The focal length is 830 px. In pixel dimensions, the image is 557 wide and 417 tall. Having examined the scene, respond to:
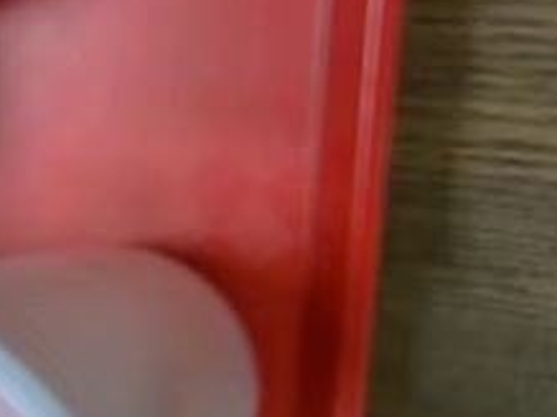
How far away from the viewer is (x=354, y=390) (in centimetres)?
15.4

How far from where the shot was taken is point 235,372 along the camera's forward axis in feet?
0.54

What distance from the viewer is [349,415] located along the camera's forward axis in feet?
0.51

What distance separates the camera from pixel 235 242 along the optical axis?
17.3 centimetres

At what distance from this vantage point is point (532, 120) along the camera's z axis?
156 mm

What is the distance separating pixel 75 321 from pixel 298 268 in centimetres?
6.8

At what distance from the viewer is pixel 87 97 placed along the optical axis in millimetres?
179

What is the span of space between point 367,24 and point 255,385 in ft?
0.25

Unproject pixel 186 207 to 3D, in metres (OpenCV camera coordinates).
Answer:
(-0.019, 0.000, 0.175)

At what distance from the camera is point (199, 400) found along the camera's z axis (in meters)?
0.13

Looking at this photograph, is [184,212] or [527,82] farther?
[184,212]

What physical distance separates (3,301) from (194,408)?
1.43 inches

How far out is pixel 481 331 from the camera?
16.4 cm

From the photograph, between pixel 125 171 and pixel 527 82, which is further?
pixel 125 171

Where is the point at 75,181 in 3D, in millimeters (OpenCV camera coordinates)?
(-45, -6, 182)

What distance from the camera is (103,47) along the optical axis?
176mm

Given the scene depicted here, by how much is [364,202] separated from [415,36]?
0.114 feet

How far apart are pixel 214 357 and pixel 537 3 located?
0.285 feet

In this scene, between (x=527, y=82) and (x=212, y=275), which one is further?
(x=212, y=275)

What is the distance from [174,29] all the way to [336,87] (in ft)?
0.12

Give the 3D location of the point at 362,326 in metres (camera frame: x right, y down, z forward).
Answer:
(0.015, 0.022, 0.152)
